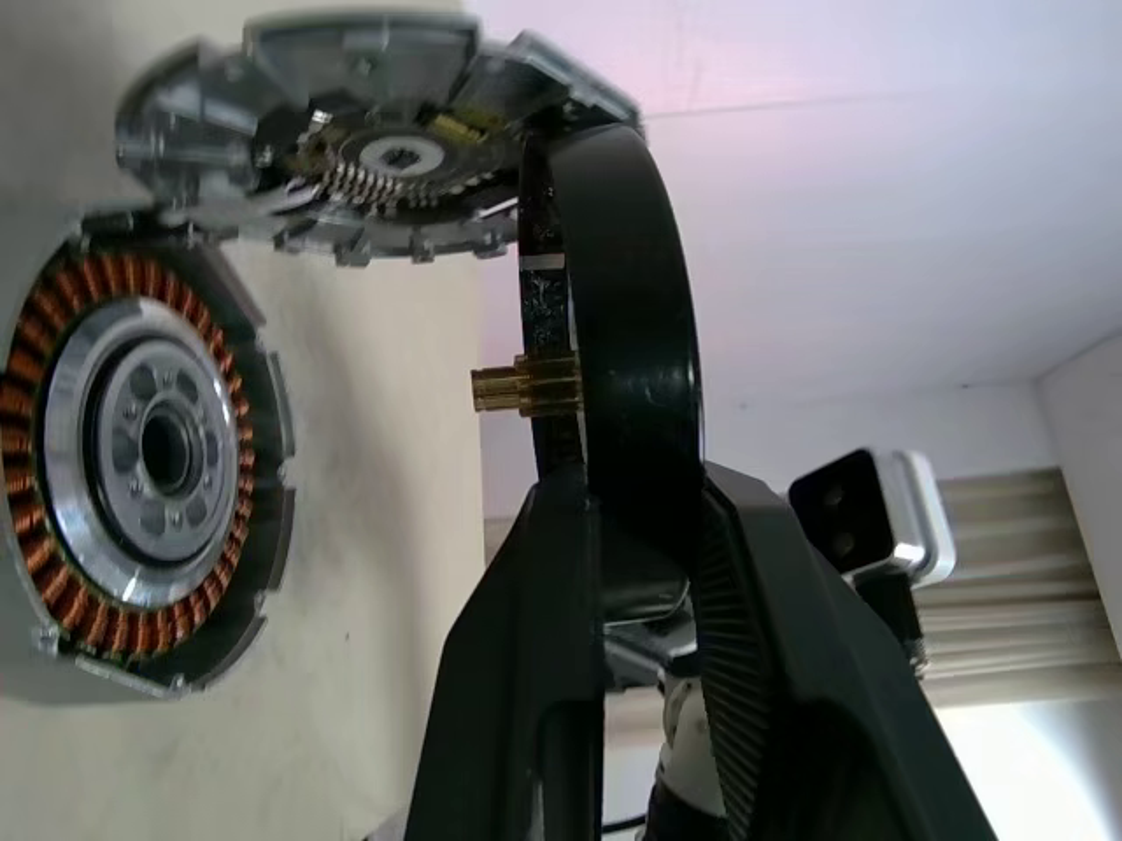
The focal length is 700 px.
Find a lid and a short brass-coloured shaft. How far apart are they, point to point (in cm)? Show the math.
Lid: at (356, 139), depth ≈ 10.7 cm
Short brass-coloured shaft: at (535, 386), depth ≈ 12.0 cm
Gap in the image plane ≈ 4.7 cm
Depth gap = 12.0 − 10.7 = 1.3 cm
Total distance = √(gap in the image plane² + depth gap²) = √(4.7² + 1.3²) = 4.9 cm
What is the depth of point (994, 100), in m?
0.815
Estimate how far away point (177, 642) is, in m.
0.141
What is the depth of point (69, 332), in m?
0.115
